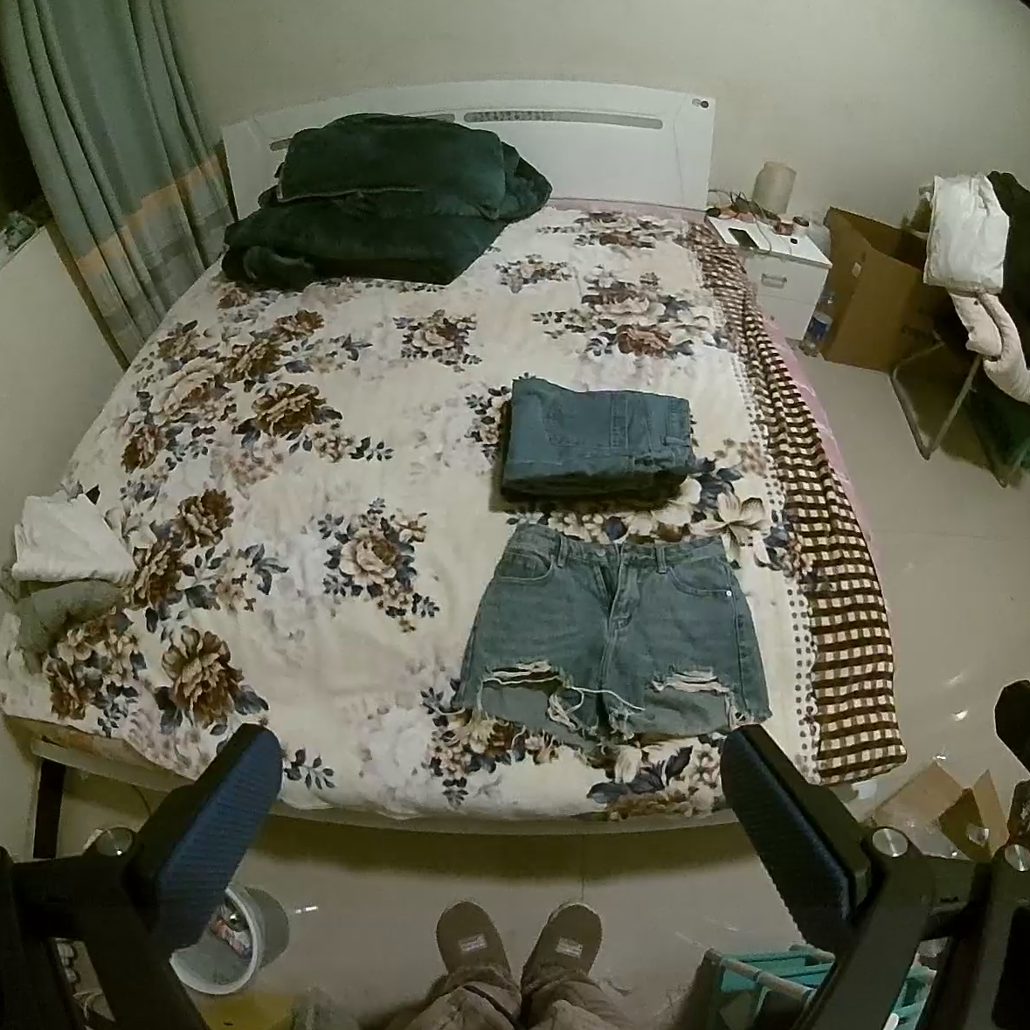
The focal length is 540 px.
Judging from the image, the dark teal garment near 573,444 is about 0.290 m long.
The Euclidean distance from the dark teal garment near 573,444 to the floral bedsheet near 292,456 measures 0.508 m.
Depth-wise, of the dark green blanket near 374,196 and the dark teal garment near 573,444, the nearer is the dark teal garment.
